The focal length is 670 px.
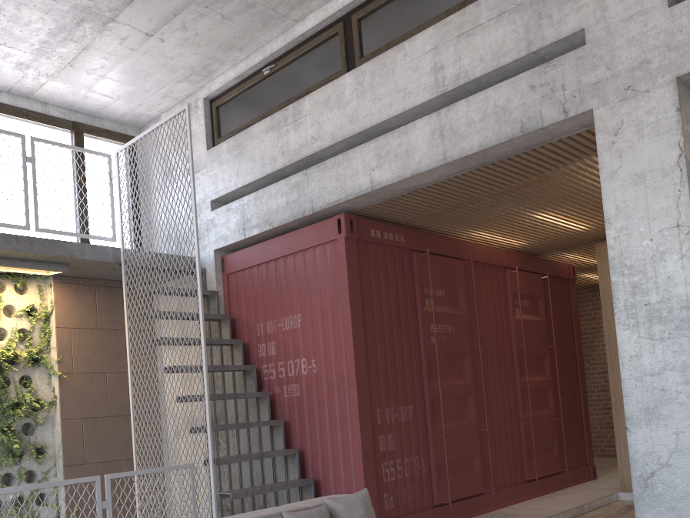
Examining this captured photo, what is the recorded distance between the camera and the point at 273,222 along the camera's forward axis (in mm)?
6942

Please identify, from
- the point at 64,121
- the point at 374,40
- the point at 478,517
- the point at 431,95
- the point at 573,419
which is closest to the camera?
the point at 431,95

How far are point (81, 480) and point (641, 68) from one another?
4933 millimetres

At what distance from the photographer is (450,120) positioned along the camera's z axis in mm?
5565

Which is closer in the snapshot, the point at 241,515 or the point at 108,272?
the point at 241,515

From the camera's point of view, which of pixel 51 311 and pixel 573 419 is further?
pixel 573 419

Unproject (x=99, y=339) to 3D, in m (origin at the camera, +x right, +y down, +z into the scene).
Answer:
(-2.80, 0.91, 7.60)

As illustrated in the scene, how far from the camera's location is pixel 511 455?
7.81m

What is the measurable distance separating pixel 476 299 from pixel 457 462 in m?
1.95

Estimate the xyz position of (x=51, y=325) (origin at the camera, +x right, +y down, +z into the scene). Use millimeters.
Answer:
(-3231, 730, 7350)

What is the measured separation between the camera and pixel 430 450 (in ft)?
22.0

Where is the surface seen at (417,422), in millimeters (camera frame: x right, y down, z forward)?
(732, 1635, 6654)

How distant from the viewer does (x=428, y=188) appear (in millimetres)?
6125

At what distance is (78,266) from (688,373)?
580cm

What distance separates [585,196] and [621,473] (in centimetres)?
358

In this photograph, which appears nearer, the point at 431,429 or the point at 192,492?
the point at 192,492

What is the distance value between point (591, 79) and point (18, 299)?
19.5ft

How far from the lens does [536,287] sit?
8943 millimetres

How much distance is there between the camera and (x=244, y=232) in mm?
7257

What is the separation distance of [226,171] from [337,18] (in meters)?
1.95

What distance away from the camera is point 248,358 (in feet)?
23.7

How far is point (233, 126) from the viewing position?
772cm

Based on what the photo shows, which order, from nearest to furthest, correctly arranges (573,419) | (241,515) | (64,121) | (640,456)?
(241,515) < (640,456) < (64,121) < (573,419)
